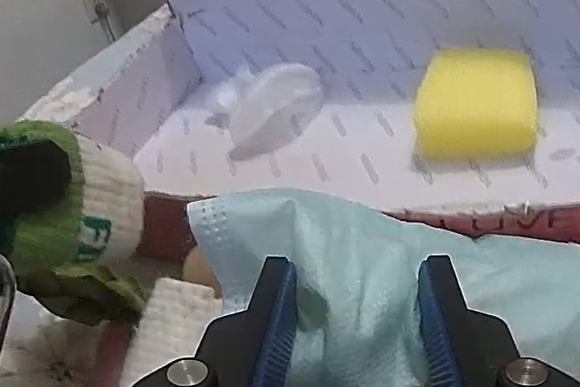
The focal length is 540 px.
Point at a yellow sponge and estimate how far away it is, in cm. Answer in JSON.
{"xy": [474, 104], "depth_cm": 25.2}
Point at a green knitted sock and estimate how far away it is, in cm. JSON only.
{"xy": [99, 211], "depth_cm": 14.9}
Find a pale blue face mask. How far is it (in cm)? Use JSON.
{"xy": [533, 291], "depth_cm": 12.6}
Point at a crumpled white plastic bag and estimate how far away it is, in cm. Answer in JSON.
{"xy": [273, 94], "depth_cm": 29.2}
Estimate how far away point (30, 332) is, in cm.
20.9
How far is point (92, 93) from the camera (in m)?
0.403
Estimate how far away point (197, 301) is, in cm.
16.0
